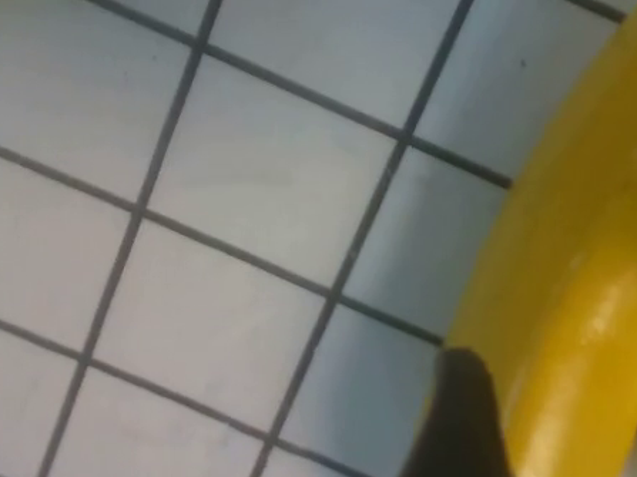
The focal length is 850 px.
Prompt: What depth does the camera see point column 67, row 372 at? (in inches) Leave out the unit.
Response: 8.2

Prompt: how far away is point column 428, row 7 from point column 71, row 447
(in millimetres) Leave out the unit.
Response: 134

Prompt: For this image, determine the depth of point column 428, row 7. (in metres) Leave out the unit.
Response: 0.178

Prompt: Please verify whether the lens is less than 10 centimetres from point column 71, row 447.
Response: no

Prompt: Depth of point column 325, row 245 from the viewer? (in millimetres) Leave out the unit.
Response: 195

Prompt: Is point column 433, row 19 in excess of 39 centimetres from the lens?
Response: no

